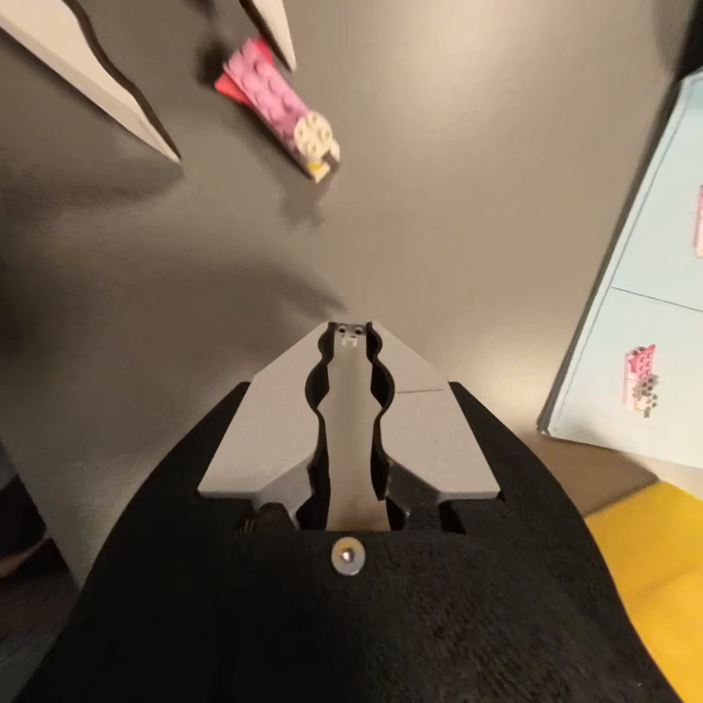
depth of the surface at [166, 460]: 71 millimeters
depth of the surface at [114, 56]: 138 millimeters
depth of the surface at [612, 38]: 144 millimeters
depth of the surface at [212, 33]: 138 millimeters
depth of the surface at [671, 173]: 156 millimeters
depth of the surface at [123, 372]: 169 millimeters
